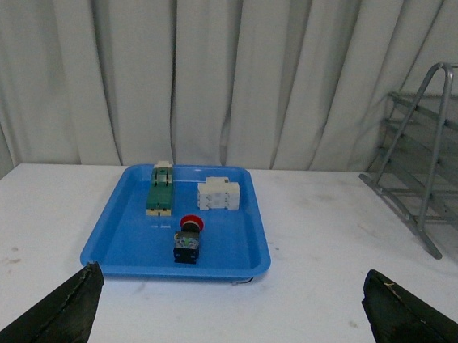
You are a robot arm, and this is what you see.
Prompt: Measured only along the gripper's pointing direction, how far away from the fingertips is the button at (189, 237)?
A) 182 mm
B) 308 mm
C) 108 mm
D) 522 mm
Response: B)

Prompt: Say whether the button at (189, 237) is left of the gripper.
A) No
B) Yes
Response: B)

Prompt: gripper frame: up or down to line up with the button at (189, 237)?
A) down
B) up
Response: A)

